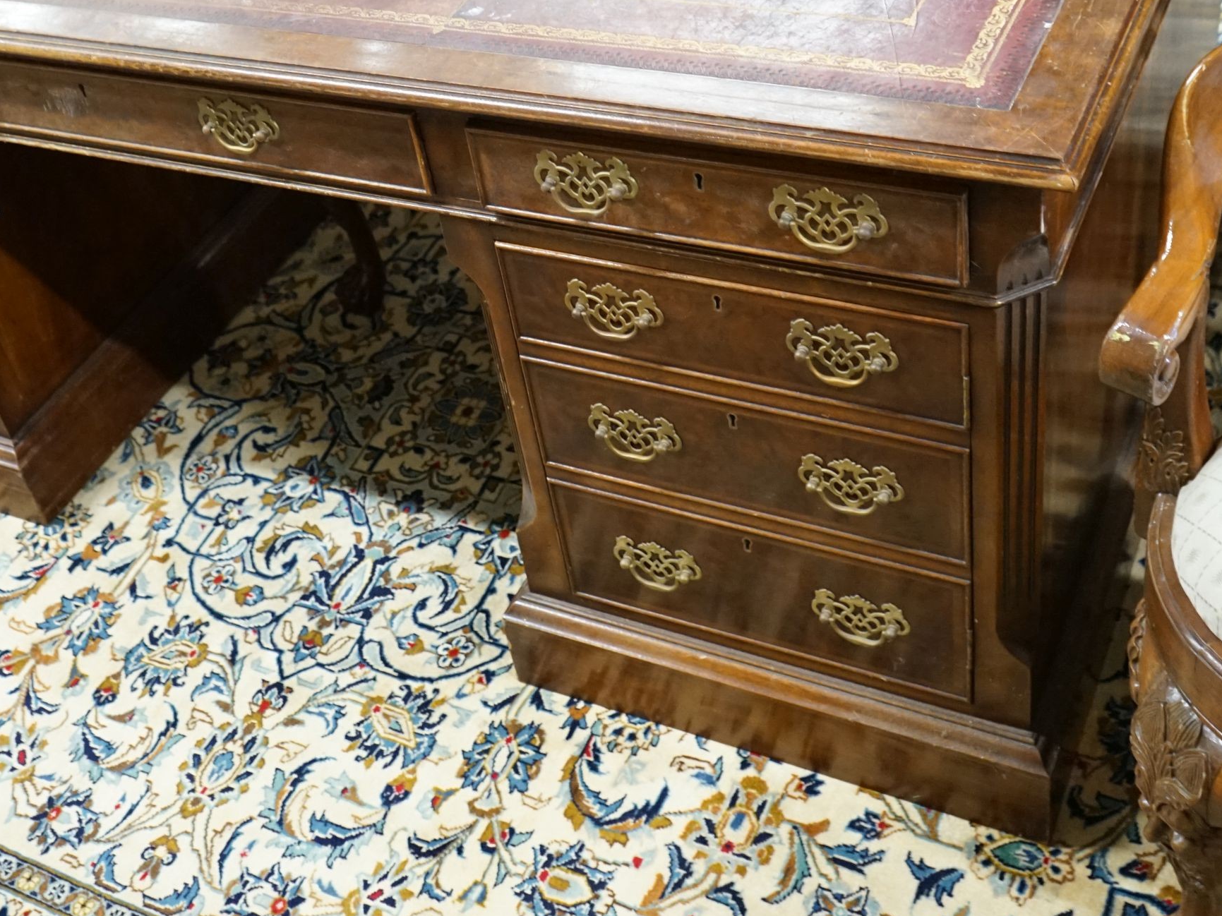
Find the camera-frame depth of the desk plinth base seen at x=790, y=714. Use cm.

202 centimetres.

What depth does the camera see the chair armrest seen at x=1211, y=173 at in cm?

159 centimetres.

